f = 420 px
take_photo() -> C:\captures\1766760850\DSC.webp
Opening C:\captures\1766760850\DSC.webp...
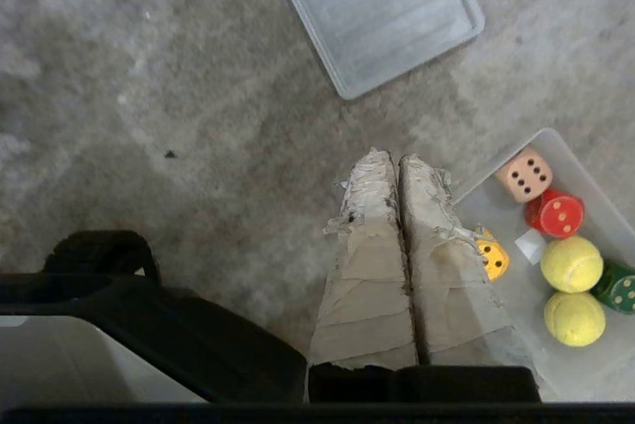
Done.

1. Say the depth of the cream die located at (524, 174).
17.6 in
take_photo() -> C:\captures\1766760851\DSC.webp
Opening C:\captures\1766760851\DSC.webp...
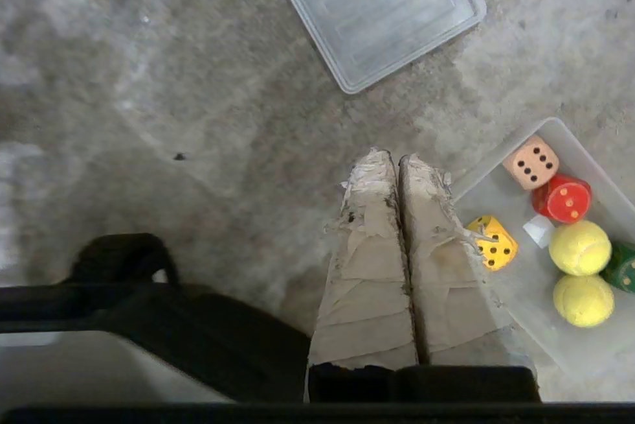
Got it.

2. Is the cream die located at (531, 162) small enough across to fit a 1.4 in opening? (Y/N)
N
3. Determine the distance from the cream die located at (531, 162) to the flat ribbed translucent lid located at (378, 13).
9.2 in
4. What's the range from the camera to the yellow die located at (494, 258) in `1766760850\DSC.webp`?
18.2 in
